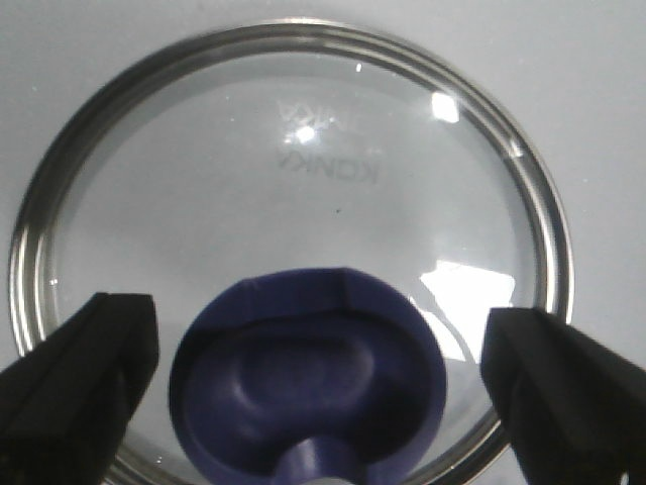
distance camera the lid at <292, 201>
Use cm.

It's roughly 16 cm from the lens.

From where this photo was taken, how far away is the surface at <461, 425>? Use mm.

180 mm.

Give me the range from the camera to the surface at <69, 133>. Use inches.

Estimated at 6 in.

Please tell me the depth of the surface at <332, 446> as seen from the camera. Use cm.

12 cm or so.

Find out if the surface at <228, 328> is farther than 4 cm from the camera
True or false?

True.

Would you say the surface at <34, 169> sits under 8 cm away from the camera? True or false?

False.

